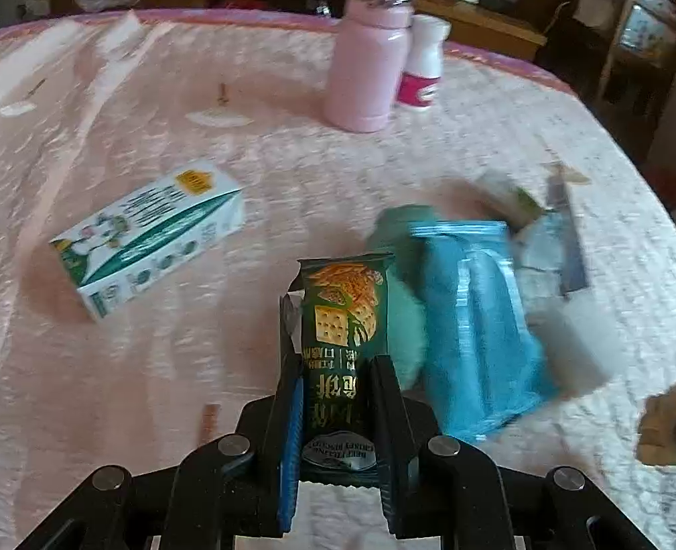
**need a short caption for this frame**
Gripper among snacks and bottles on a tabletop

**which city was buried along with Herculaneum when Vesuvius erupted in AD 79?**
Pompeii

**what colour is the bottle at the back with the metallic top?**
The bottle is pink.

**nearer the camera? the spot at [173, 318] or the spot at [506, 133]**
The spot at [173, 318].

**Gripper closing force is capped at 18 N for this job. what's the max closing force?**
18 N

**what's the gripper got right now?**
It's holding a small dark green snack packet with crackers pictured on it.

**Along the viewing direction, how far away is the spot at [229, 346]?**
0.221 m.

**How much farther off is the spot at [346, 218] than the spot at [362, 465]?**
0.203 m.

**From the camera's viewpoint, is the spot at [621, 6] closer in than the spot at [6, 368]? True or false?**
False.

